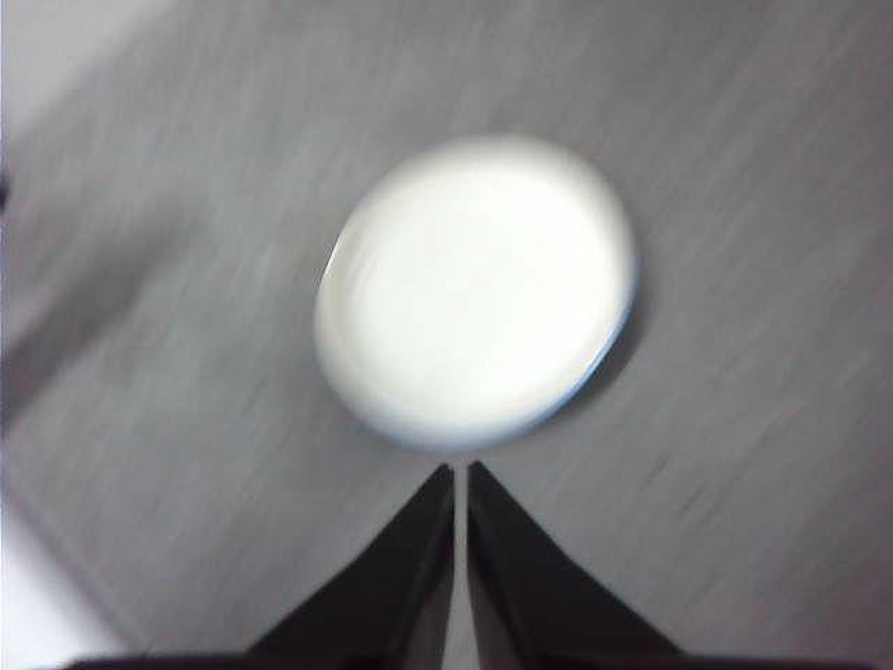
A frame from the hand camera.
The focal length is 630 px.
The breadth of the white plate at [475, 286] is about 260 millimetres.
